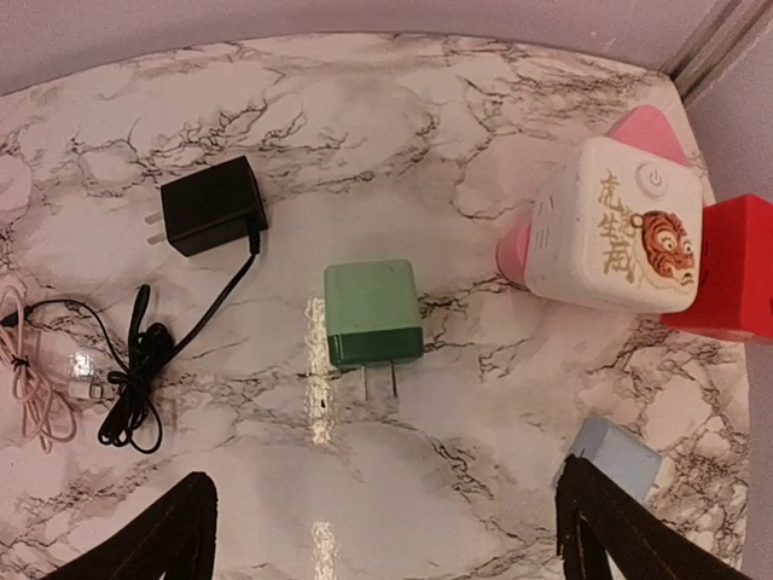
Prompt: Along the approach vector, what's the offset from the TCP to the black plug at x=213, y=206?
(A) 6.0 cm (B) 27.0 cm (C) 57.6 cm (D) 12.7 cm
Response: D

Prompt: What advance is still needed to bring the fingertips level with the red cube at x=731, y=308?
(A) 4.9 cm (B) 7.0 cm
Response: A

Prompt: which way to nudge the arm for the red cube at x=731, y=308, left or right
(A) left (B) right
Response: B

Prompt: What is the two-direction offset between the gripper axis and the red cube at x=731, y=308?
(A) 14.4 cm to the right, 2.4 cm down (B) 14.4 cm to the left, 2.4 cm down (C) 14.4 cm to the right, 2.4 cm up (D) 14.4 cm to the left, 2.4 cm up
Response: C

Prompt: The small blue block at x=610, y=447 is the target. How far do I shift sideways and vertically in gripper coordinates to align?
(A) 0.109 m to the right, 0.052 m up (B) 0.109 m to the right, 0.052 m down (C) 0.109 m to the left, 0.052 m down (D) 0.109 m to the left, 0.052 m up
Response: B

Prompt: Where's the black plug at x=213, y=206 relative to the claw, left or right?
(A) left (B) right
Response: A

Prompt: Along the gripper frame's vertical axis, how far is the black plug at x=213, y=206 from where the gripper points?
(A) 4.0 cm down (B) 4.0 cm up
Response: B

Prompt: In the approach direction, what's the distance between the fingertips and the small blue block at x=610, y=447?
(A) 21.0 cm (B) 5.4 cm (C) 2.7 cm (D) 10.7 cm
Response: B

